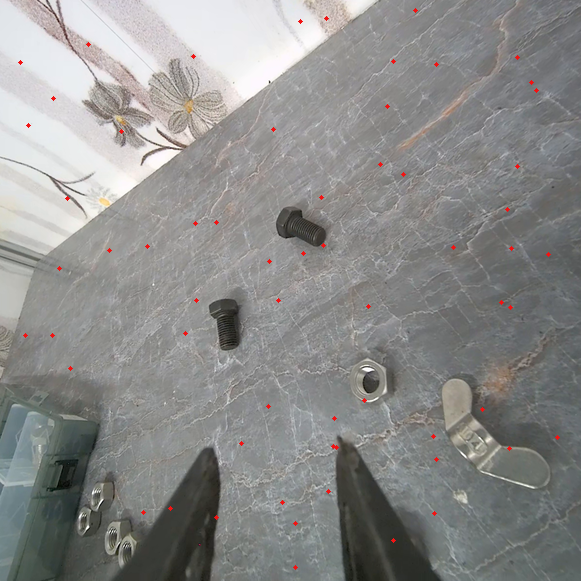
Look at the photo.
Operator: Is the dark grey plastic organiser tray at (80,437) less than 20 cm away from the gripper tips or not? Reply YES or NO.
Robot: NO.
